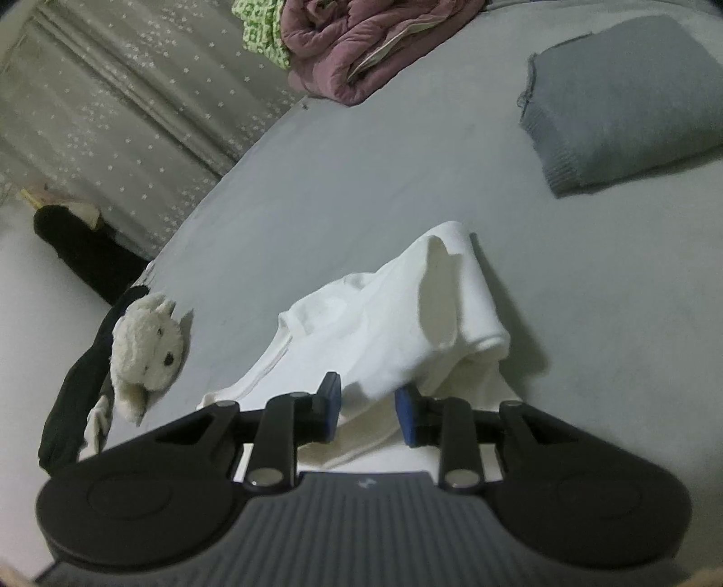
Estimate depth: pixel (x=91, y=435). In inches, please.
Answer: 22.6 in
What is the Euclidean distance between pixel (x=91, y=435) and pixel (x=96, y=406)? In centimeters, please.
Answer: 7.8 cm
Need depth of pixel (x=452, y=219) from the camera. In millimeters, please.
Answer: 248 mm
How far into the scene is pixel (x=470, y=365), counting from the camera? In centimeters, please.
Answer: 15.5 cm
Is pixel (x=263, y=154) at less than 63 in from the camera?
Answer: yes
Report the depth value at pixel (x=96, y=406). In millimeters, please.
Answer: 604 mm
